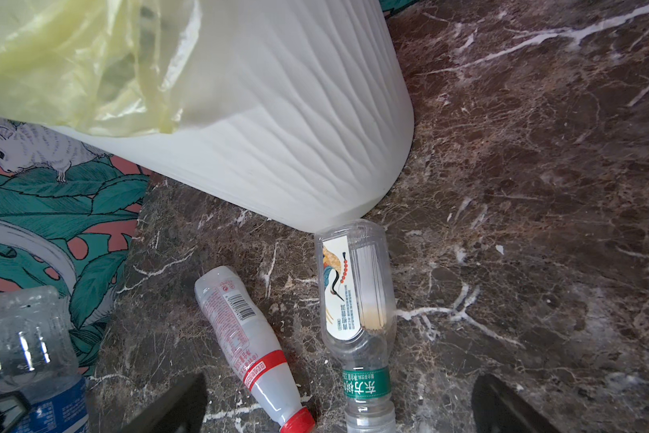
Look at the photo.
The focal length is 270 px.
Operator: Dragging a cursor across the photo from the left edge to the right edge, which would it pass first, the green-banded bottle @ (356, 302) or the red-capped bottle @ (243, 332)?
Robot: the red-capped bottle
Operator: Which side of the green-banded bottle @ (356, 302) is the inner side, facing the red-capped bottle @ (243, 332), in the image, right or left?
Robot: left
